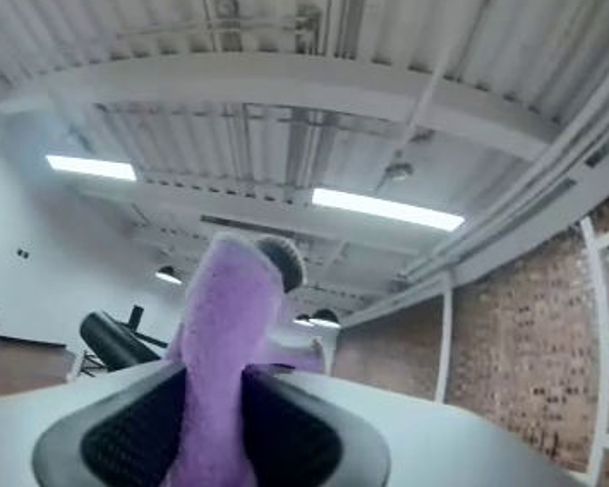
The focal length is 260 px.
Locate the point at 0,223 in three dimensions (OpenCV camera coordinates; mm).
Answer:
(-3643, -218, 1730)

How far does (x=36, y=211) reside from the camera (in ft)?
7.55

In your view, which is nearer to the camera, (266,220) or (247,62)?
(247,62)

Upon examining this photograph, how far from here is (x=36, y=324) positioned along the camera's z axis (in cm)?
247.4

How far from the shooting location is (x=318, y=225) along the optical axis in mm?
3145

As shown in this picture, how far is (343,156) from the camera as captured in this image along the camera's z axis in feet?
7.84

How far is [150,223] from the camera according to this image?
4378mm

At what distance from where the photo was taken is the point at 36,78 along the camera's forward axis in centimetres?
134.6

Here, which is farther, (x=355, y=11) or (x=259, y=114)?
(x=259, y=114)

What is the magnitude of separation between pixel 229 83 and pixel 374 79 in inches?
35.22

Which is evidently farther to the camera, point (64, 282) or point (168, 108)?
point (64, 282)

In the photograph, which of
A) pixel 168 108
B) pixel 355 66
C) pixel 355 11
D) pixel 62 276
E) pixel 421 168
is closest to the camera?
pixel 355 11

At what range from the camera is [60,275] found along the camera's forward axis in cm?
291.2

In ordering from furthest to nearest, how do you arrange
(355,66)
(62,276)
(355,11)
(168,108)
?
(62,276) > (168,108) > (355,66) > (355,11)

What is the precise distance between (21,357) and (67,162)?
2744mm

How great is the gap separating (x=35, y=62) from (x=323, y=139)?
114.10 inches

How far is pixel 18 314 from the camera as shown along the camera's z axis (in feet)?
6.93

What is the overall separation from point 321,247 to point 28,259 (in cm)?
429.8

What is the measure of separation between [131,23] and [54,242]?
3.47 metres

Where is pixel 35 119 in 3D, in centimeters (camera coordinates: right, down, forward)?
(-325.4, -164.0, 186.4)

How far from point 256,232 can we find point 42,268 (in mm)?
3349

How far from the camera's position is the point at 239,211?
121.75 inches

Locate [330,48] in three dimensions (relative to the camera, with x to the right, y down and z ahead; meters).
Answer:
(0.244, -1.235, 1.485)
